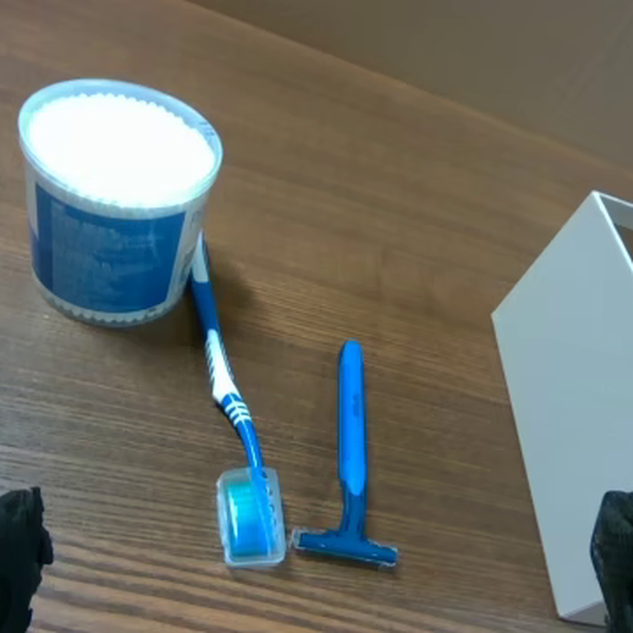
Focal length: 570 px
width of the white-lidded blue jar located at (113, 229) - 0.068 metres
longest extent of the white-lidded blue jar located at (113, 229) - 0.107 metres
lens-to-white-lidded blue jar located at (113, 229) distance - 0.222 metres
measured distance the blue toothbrush located at (248, 500) to the white-lidded blue jar located at (113, 229) - 0.119 metres
distance from camera to the blue razor located at (343, 542) - 0.230 metres
